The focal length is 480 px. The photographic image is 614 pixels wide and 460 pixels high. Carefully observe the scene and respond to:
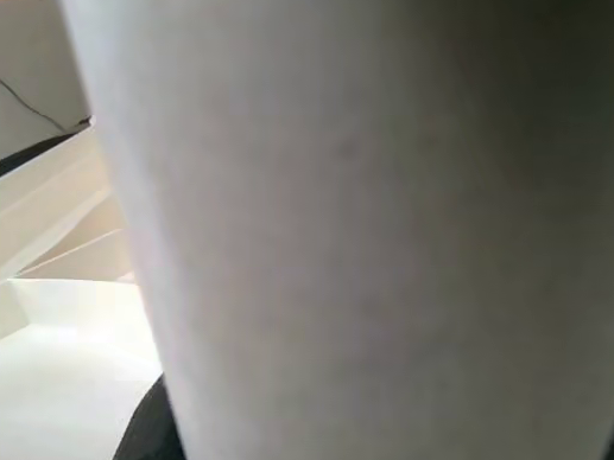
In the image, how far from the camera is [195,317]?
0.06 meters

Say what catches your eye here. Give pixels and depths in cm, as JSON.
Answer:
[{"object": "white tube", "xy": [377, 237], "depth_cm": 4.5}]

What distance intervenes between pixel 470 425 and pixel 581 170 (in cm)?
3.0

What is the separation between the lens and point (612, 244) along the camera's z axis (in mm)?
48

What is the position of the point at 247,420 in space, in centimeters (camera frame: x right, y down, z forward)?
(-0.7, 2.3, 5.8)

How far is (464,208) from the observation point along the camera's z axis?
4.4 centimetres

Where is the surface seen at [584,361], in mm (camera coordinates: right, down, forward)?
(31, 15, 53)

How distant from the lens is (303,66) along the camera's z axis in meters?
0.04

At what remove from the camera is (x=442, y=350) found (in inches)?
1.93

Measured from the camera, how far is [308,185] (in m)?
0.04

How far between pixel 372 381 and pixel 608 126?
1.31 inches

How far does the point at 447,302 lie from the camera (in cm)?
4.7

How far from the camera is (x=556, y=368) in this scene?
0.05 m
